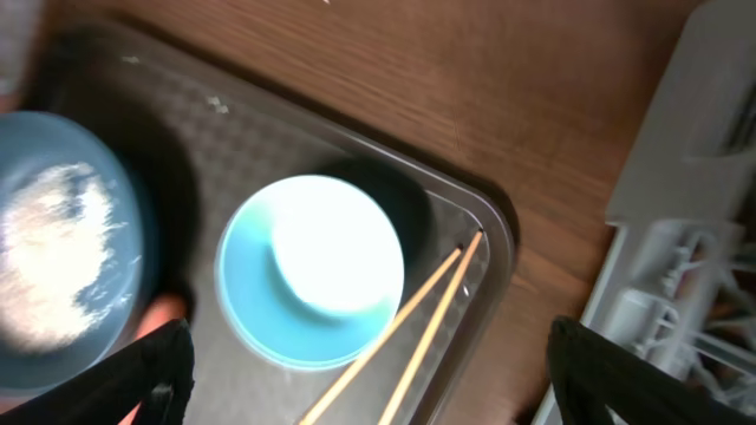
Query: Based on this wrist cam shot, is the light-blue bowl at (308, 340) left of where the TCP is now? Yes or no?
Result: yes
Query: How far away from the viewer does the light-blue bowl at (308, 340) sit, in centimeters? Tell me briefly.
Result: Depth: 25.9 cm.
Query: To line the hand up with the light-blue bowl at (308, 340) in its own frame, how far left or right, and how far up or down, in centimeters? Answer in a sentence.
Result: The gripper should go 4.5 cm to the left and 11.6 cm down.
